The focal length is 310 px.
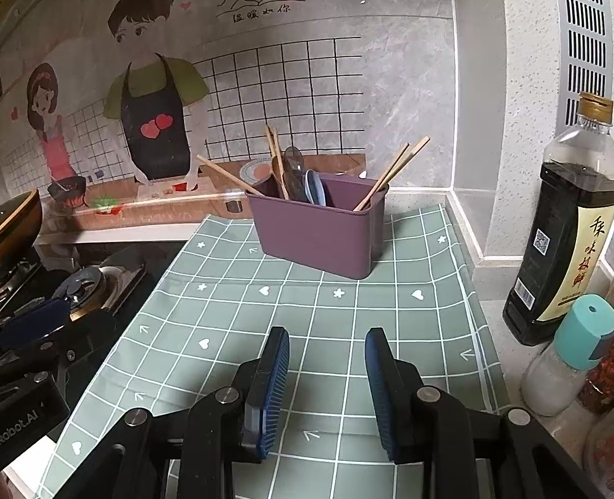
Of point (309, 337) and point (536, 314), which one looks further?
point (309, 337)

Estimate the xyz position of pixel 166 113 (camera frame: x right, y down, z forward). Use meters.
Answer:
(-0.266, -0.255, 0.498)

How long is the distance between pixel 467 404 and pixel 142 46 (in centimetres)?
71.9

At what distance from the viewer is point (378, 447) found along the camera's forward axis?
21.7cm

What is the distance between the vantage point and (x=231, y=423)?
2.82 inches

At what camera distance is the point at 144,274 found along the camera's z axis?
47.2 cm

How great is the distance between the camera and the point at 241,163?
21.01 inches

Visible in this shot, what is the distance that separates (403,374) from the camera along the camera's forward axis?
8.9 cm

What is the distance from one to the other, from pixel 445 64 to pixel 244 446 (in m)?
0.50

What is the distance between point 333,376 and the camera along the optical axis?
0.949ft

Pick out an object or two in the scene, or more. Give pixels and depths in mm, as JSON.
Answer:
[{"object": "teal-capped shaker", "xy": [571, 351], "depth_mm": 162}, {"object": "soy sauce bottle", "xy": [568, 226], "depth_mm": 189}]

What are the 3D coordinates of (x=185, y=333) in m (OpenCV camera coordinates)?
(-0.156, 0.105, 0.363)

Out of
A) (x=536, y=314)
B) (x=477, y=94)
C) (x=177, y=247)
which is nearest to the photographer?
(x=536, y=314)

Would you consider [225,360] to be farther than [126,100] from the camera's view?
No

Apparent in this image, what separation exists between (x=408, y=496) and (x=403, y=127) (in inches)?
18.77

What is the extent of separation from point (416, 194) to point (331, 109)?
0.649ft

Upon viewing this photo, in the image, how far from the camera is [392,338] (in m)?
0.32

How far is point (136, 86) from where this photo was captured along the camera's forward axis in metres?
0.47
